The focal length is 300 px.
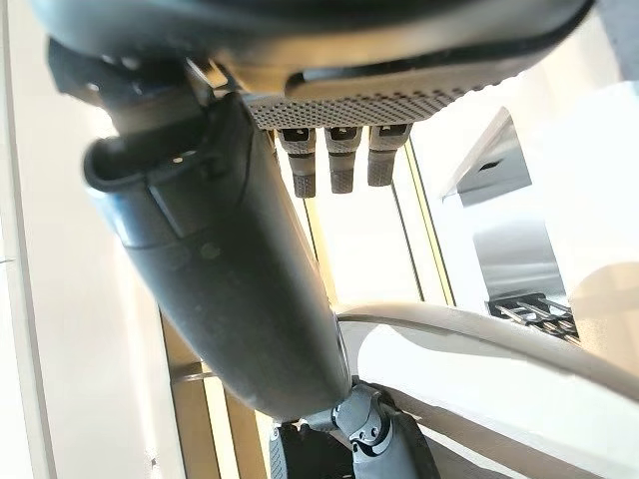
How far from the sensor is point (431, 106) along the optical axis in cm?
7.5

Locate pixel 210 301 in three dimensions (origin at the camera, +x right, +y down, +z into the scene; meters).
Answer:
(-0.022, 0.011, 0.061)

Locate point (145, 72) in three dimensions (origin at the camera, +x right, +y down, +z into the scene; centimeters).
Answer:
(-2.6, -2.6, 4.5)

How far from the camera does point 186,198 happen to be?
0.049m

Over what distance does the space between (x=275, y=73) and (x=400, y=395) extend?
16.0 centimetres

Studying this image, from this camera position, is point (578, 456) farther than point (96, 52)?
Yes

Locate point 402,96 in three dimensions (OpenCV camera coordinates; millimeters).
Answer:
(19, -34, 68)

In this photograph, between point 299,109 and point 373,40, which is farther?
point 299,109

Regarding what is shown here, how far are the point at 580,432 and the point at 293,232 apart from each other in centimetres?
12.3

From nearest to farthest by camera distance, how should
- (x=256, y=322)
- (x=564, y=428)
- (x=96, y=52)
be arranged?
(x=96, y=52), (x=256, y=322), (x=564, y=428)

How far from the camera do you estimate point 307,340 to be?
0.078 metres

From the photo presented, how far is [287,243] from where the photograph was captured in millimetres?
65

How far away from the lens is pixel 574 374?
102mm

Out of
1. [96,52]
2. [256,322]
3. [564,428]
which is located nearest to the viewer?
[96,52]

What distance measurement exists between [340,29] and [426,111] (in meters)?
0.045

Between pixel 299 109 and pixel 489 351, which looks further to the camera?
pixel 489 351

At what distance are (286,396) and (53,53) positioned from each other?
0.286ft

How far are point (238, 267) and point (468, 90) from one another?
59 millimetres

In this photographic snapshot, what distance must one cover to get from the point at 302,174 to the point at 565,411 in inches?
5.77

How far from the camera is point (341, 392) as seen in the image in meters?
0.101

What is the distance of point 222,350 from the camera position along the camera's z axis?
70 mm

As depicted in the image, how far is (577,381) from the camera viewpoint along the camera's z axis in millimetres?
101

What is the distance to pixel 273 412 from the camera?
93 millimetres
